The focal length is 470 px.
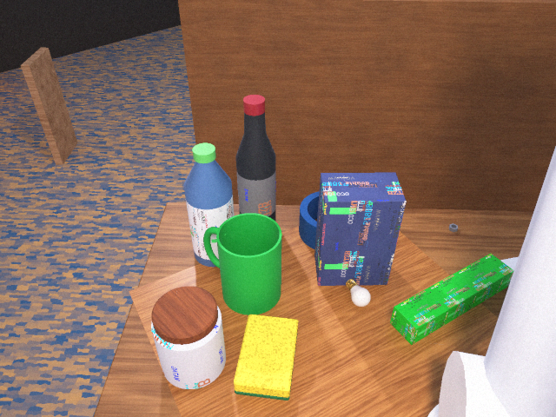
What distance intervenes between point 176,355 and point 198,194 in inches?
8.53

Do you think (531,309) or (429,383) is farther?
(429,383)

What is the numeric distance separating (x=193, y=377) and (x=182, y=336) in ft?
0.241

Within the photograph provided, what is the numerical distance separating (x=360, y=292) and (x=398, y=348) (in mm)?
88

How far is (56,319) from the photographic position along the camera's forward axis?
1.753 metres

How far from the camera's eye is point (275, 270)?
62.3 cm

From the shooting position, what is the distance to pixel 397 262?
73.2 centimetres

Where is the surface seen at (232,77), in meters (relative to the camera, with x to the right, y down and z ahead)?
(-0.099, -0.284, 1.029)

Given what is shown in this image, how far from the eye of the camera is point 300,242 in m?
0.765

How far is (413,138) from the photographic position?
1110 millimetres

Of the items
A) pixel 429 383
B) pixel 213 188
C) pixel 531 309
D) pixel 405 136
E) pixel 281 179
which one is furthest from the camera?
pixel 281 179

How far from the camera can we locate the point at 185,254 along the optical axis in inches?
29.27

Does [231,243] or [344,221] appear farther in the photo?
[231,243]

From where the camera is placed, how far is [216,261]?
68.7 centimetres

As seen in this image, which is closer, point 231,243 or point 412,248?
point 231,243

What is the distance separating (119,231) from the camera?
212.4 centimetres

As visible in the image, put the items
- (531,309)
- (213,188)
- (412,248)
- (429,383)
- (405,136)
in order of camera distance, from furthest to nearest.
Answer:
1. (405,136)
2. (412,248)
3. (213,188)
4. (429,383)
5. (531,309)

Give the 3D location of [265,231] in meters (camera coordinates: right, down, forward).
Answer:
(-0.017, 0.032, 0.657)

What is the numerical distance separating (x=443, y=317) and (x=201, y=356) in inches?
12.54

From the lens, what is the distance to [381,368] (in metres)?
0.591

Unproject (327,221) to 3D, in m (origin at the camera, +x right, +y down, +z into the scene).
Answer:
(0.065, 0.016, 0.614)

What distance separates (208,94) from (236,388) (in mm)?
693

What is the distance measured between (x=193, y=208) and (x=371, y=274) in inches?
10.64
